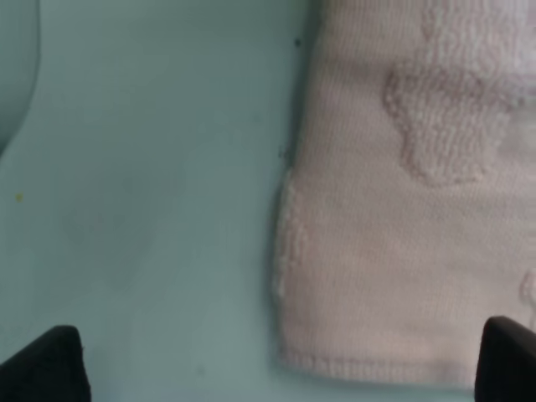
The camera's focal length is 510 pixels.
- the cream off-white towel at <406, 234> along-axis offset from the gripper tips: 2.4 centimeters
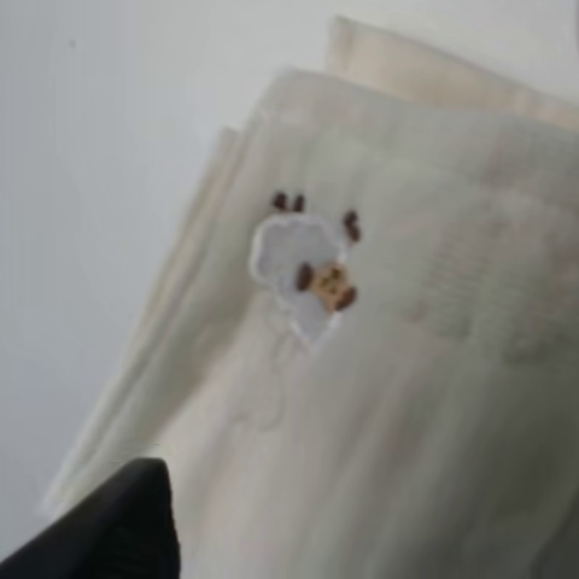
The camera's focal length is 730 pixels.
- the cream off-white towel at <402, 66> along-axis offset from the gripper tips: 8.2 centimeters
